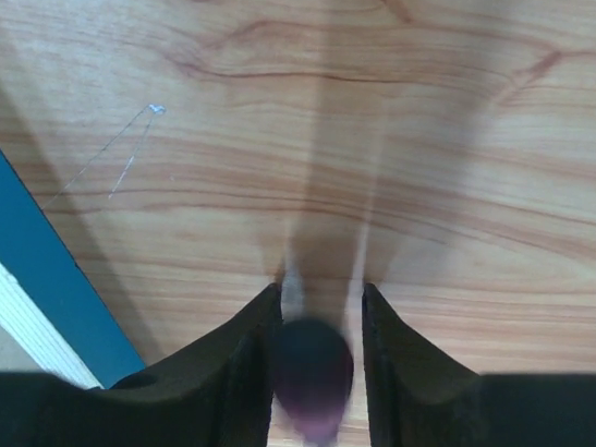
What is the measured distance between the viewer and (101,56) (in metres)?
0.105

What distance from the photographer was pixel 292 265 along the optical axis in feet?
0.469

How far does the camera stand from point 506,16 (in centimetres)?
9.1

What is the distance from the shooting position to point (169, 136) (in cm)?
11.7

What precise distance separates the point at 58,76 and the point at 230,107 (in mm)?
38

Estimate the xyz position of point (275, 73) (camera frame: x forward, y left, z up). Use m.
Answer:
(0.104, 0.005, 0.033)

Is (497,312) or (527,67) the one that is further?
(497,312)

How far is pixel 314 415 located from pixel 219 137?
0.085 m

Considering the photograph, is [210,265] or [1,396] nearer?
[1,396]

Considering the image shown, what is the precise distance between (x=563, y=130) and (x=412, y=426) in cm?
9.1

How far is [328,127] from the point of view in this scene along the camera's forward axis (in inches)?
4.38

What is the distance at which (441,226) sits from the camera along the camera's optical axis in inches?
5.05

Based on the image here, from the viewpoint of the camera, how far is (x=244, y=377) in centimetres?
9.7

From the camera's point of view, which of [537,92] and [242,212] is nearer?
[537,92]

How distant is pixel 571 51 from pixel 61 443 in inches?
4.32

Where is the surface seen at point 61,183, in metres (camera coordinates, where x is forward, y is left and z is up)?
(0.129, 0.062, 0.010)

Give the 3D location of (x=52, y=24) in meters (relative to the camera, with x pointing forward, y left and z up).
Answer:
(0.101, 0.050, 0.041)

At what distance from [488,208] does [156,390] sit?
0.314 feet

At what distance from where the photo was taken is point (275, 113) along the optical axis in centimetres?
11.0

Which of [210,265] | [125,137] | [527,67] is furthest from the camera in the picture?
[210,265]

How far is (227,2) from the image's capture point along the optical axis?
0.312ft

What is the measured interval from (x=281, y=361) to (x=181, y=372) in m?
0.065

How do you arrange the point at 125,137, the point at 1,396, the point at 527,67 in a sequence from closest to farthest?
the point at 1,396 < the point at 527,67 < the point at 125,137
